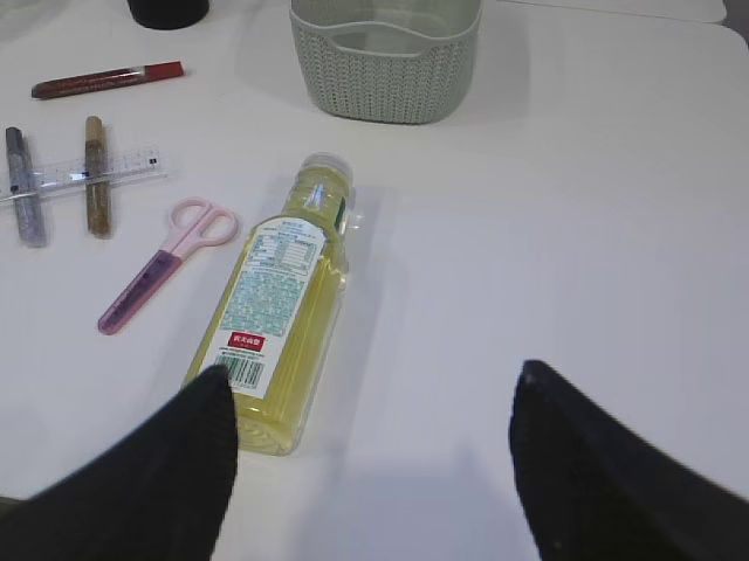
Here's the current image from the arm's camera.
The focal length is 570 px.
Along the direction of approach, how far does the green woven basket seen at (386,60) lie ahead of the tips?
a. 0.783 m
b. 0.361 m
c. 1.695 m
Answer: b
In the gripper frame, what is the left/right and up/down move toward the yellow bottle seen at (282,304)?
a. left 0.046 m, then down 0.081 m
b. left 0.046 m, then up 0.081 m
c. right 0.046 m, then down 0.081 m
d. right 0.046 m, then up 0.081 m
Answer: a
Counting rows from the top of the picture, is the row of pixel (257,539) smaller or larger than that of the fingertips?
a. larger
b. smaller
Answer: a
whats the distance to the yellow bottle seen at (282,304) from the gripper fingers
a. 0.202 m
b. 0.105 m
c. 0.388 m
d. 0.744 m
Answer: a
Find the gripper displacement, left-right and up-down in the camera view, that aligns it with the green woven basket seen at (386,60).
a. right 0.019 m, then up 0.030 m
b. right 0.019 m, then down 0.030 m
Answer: a
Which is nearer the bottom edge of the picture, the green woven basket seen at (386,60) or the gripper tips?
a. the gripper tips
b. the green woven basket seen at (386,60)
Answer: a
